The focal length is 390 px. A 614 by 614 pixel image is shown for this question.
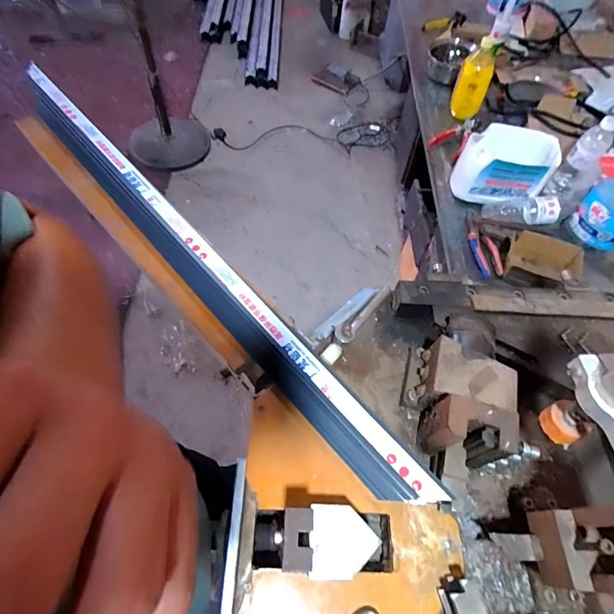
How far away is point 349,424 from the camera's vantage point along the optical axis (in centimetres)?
51.7

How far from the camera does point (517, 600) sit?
0.483 metres

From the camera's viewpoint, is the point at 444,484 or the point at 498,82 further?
the point at 498,82

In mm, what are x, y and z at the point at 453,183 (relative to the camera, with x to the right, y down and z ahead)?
(388, -326, 1043)

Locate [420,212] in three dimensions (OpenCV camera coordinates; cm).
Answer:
(43.9, -36.4, 152.7)

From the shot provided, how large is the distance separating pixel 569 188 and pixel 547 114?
0.923 feet

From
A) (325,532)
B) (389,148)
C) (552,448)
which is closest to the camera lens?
(325,532)

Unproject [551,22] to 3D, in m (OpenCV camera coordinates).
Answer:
(0.904, -1.049, 1.456)

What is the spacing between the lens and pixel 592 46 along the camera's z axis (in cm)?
147.2

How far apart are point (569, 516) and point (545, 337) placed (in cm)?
28.0

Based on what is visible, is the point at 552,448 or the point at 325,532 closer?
the point at 325,532

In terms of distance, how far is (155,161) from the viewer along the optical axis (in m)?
2.419

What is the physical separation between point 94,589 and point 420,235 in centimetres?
153.6

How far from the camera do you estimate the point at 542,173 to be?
3.011 ft

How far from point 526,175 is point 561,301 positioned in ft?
1.406

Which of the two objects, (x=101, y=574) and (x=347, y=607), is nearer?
(x=101, y=574)

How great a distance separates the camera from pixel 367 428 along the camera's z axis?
0.508m

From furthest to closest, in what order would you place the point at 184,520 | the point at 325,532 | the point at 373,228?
the point at 373,228
the point at 325,532
the point at 184,520

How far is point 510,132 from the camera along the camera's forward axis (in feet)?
3.122

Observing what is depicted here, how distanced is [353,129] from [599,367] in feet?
8.388

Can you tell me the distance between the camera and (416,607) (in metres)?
0.466

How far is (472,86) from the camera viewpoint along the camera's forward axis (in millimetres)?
1143

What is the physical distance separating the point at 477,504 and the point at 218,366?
130.2 centimetres
